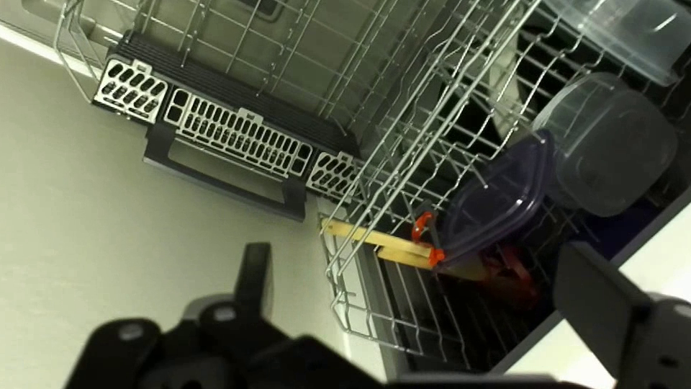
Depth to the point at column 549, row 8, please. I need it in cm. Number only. 55.9
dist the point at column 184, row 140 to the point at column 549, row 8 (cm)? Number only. 58.8
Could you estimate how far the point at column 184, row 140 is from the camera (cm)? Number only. 88.4
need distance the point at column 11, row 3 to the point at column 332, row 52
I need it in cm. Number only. 56.3
